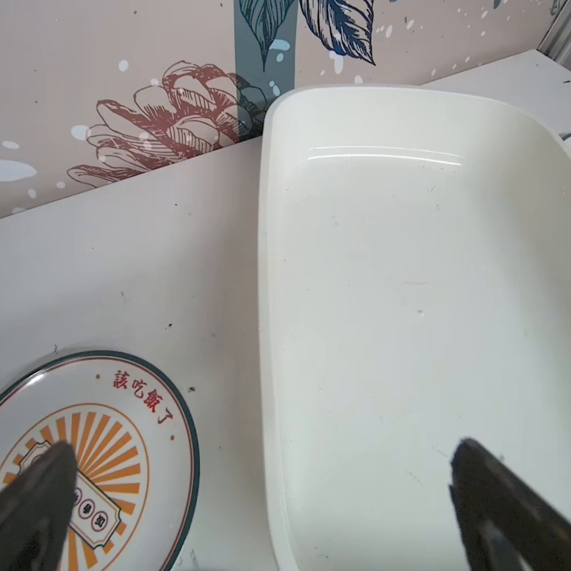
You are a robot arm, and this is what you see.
- Does the part of the round white orange-sunburst plate at (133,438) lie within pixel columns width / 2 to width?
- no
- Within the frame, could more equal-width items be lined up side by side to the left of the shallow white plastic bin at (417,290) than to its right?
- yes
- If the round white orange-sunburst plate at (133,438) were knocked straight sideways toward the farther of the photo's left and right edges, which edge would it head for, right or left?
- right
